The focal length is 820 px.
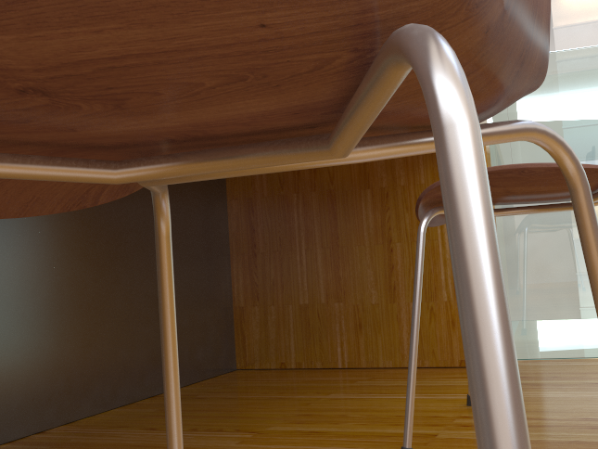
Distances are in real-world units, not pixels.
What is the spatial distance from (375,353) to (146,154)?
1.70m

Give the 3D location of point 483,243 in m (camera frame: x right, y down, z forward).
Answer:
(0.04, 0.00, 0.20)

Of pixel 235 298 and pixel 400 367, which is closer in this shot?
pixel 400 367

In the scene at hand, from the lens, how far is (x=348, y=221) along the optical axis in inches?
83.9

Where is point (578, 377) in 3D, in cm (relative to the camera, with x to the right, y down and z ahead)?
(60, 32, 176)

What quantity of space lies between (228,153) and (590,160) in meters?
1.79

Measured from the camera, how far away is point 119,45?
0.26m

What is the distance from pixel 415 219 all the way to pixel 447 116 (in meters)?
1.87

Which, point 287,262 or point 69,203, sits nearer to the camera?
point 69,203

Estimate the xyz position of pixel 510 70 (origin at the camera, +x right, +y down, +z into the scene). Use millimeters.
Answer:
(100, -73, 384)

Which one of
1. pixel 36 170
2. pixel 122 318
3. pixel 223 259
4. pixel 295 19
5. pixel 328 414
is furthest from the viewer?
pixel 223 259

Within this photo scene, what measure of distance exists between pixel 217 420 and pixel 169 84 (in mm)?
1349

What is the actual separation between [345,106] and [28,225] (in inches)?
53.2

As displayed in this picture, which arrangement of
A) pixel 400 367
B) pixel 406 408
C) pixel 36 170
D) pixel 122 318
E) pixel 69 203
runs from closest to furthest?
pixel 36 170, pixel 69 203, pixel 406 408, pixel 122 318, pixel 400 367

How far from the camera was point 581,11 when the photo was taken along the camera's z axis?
25.5 feet

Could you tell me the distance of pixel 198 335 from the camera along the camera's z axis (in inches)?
82.7

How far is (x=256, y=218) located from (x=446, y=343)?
61 centimetres

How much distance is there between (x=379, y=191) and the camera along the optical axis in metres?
2.09

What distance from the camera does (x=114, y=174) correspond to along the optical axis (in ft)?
1.36

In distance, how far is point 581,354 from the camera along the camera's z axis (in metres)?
2.01

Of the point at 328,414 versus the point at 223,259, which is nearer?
the point at 328,414

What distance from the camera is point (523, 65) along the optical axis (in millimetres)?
398

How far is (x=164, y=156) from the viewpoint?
0.41 metres
